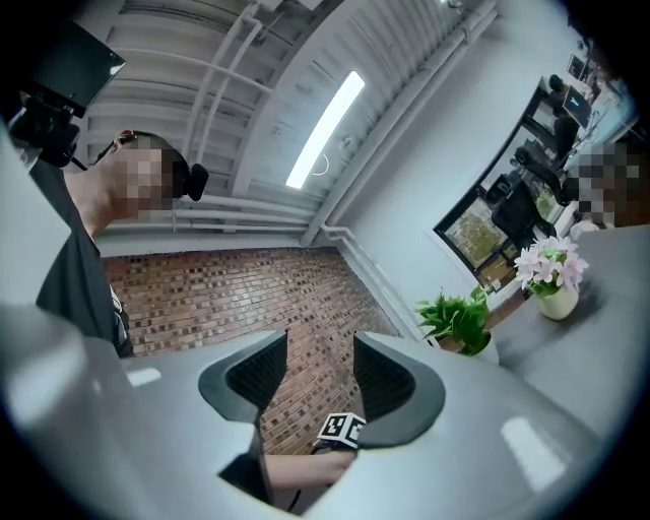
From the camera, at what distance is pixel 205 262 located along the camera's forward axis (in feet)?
4.430

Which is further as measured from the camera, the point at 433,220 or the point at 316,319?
the point at 433,220

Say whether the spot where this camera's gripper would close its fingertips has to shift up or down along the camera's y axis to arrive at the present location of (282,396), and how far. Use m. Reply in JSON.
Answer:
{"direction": "down", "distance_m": 1.026}

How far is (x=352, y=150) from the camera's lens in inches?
85.90

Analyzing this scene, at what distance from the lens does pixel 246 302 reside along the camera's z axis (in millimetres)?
1346

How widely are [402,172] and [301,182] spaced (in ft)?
5.771

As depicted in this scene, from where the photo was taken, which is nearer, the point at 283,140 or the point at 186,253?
the point at 186,253

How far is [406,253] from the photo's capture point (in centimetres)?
217.7

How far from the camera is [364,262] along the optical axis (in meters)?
2.411

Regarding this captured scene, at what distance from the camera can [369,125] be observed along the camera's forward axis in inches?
74.20

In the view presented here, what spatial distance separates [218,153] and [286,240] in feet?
4.825

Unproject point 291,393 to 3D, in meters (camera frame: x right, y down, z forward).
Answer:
(-0.254, 1.087, 0.981)

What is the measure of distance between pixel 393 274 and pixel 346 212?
1.432 meters

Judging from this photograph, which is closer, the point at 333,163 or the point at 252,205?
the point at 252,205

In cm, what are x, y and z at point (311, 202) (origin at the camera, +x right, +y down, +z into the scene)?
(-22.2, -99.1, 265.0)

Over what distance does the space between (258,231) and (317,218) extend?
0.895m

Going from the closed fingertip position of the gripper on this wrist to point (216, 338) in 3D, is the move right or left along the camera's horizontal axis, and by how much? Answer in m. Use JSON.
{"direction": "left", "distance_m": 0.832}

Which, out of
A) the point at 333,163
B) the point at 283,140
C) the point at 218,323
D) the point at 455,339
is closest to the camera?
the point at 455,339

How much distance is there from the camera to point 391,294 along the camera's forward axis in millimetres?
2134

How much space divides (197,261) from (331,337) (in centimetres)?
162.5

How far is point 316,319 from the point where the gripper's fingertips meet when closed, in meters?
1.666

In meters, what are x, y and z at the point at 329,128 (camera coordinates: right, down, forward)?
(0.053, -1.167, 1.143)

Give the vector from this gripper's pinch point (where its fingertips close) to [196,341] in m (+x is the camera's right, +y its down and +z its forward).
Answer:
(-0.948, 0.577, 0.766)

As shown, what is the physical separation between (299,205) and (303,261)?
1.003 m

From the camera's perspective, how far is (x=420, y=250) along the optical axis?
2036mm

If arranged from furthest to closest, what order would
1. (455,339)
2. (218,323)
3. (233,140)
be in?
(233,140) → (218,323) → (455,339)

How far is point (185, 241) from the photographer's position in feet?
4.413
